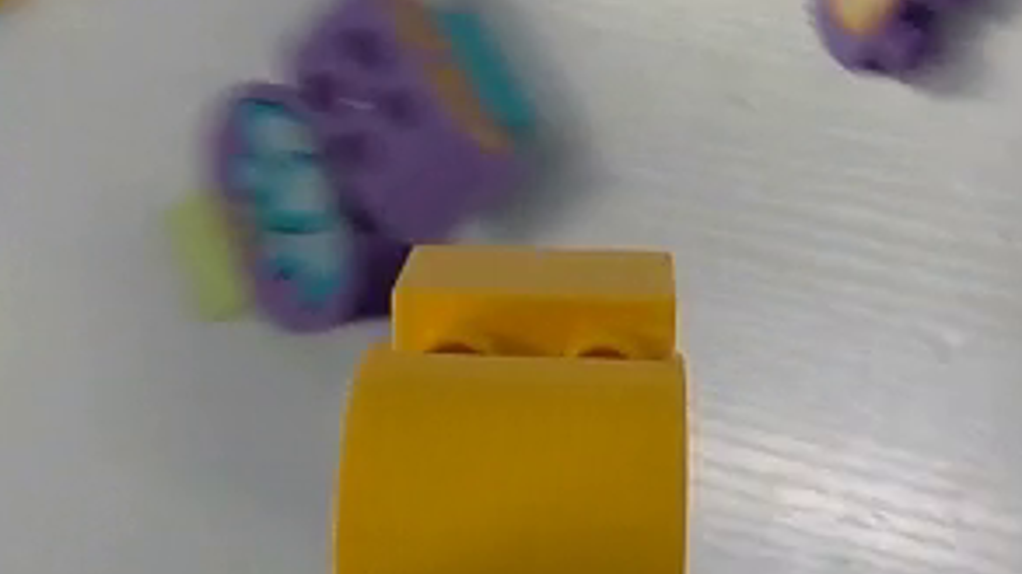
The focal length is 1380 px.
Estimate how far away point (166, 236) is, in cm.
39.5
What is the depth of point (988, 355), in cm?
27.8
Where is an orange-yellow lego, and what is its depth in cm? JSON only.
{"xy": [516, 442], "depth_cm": 13.3}
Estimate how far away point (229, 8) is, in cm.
36.7
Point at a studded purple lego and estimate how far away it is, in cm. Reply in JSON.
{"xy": [414, 145], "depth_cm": 29.6}
